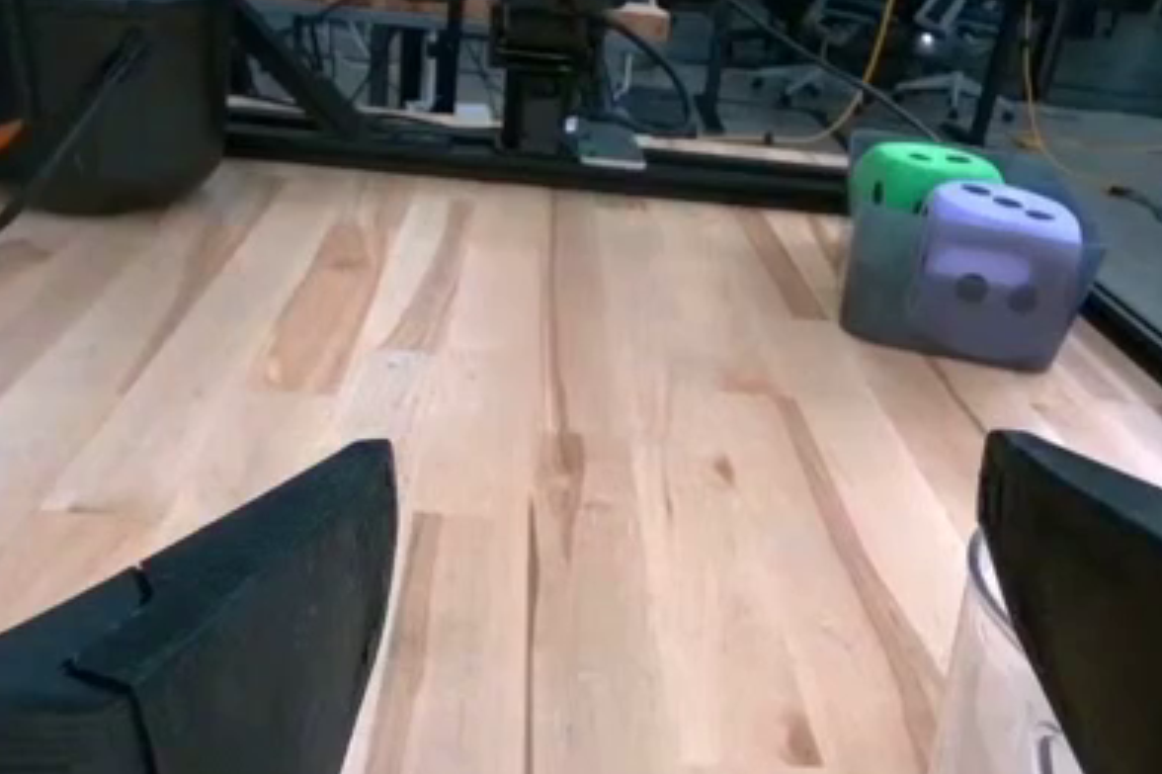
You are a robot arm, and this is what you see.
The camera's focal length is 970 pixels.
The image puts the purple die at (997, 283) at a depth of 20.8 inches.
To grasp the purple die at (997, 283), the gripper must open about 3.3 inches.
